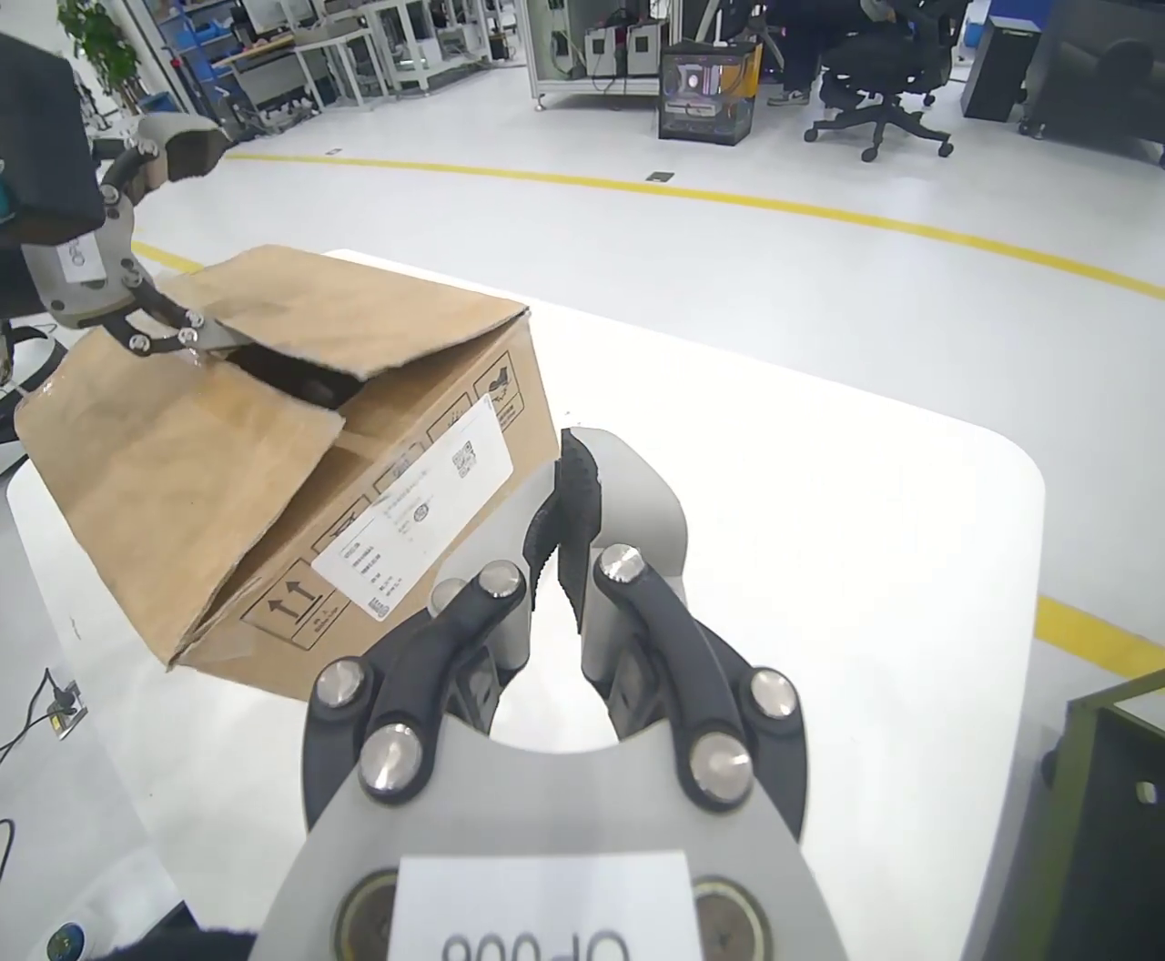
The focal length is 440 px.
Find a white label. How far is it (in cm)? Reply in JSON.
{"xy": [394, 541], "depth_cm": 24.1}
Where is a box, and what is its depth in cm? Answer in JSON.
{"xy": [204, 489], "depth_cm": 20.1}
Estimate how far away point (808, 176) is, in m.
1.91
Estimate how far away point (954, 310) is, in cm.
130.0
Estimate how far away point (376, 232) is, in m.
2.19
